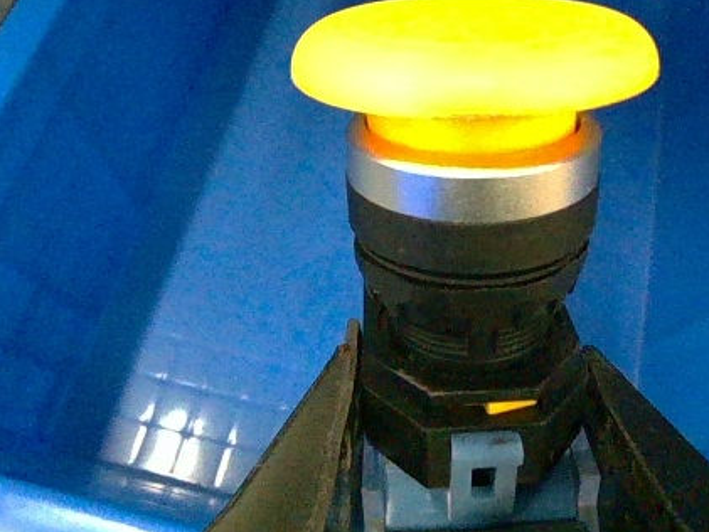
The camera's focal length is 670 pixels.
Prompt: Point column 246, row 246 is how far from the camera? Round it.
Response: Roughly 0.39 metres

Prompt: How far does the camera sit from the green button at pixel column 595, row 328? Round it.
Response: Can't see any green button

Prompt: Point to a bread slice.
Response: Not in frame

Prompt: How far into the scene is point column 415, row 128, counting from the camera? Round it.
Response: Roughly 0.07 metres

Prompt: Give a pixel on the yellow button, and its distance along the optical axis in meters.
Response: column 474, row 202, 0.07 metres

